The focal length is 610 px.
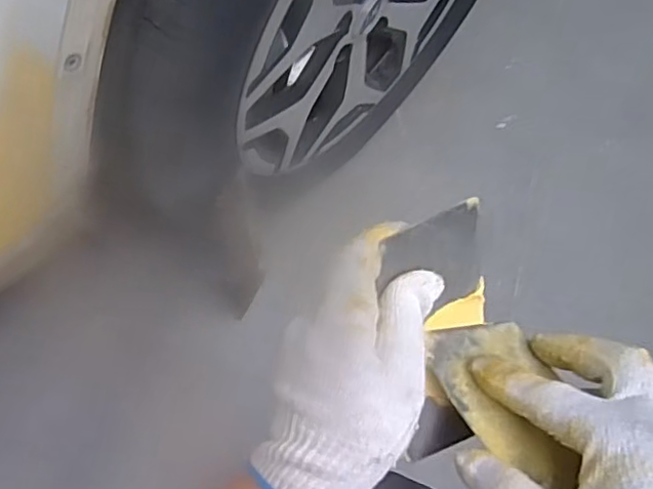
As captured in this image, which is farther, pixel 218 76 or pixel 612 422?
pixel 218 76

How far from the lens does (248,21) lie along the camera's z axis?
1.821ft

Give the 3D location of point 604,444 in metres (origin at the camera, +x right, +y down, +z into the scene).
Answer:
(0.122, 0.091, 0.294)

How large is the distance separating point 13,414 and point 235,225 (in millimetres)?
409

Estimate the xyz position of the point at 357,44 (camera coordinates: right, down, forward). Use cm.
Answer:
(3.2, -25.9, 82.7)

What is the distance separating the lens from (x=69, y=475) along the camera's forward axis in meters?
0.771

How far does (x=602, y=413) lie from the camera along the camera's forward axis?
1.000ft

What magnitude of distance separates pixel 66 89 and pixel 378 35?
0.605 metres

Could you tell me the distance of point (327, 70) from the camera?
0.792 meters

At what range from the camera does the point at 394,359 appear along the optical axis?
12.59 inches

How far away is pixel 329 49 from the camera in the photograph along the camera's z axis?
0.766 meters

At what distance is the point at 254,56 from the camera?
1.987 feet

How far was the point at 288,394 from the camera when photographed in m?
0.320

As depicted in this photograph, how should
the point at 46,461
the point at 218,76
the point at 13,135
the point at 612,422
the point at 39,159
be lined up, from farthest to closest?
the point at 46,461, the point at 218,76, the point at 39,159, the point at 13,135, the point at 612,422

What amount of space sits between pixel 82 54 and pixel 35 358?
1.780ft

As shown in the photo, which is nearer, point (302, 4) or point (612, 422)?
point (612, 422)

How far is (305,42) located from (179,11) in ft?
0.631

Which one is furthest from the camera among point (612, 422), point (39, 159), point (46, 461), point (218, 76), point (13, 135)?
point (46, 461)

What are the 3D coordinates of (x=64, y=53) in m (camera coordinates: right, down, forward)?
(-0.172, -0.123, 0.380)

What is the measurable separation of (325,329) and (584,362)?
14.5 cm

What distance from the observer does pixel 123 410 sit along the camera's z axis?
781 millimetres

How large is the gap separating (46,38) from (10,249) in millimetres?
213
